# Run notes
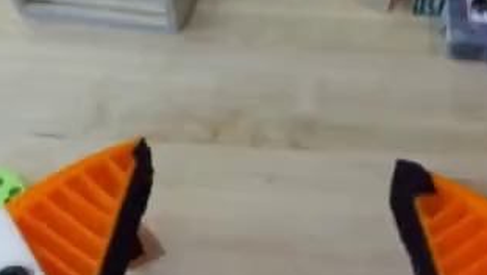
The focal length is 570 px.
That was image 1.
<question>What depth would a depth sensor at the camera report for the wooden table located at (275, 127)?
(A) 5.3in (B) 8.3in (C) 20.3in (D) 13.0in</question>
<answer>C</answer>
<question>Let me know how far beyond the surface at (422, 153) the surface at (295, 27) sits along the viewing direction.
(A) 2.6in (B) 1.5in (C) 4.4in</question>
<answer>C</answer>
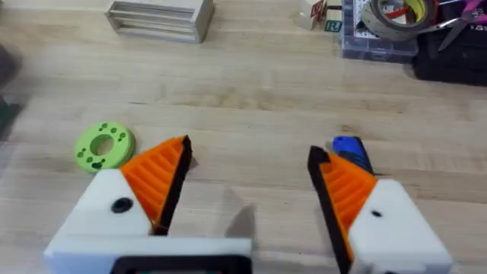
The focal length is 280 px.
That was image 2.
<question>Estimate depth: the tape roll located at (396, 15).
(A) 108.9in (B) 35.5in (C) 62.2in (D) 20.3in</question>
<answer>D</answer>
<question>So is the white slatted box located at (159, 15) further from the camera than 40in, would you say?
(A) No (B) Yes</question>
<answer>A</answer>
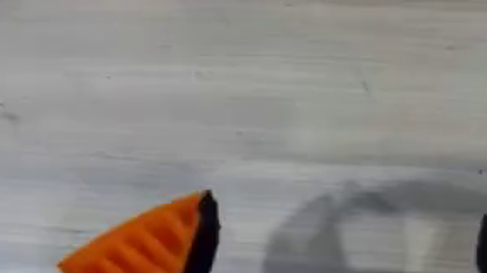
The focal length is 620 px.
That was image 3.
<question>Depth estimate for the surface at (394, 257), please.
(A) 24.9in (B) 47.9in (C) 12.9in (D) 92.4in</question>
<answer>C</answer>
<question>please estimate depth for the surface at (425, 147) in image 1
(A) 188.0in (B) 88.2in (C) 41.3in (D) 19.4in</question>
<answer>D</answer>
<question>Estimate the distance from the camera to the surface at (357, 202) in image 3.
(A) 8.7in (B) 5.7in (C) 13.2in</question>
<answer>C</answer>
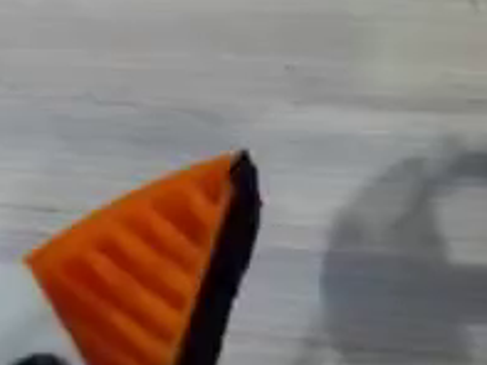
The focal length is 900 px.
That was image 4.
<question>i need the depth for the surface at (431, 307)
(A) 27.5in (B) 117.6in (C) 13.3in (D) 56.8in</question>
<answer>C</answer>
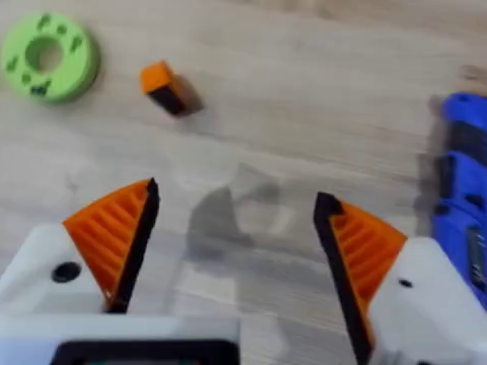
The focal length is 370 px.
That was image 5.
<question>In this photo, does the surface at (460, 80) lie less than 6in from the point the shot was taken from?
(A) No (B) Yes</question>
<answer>A</answer>
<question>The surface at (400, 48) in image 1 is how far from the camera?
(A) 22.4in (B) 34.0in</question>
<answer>A</answer>
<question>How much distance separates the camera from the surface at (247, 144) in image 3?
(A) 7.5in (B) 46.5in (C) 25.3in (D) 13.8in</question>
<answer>D</answer>
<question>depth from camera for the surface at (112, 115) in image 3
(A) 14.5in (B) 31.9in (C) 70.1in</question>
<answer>A</answer>
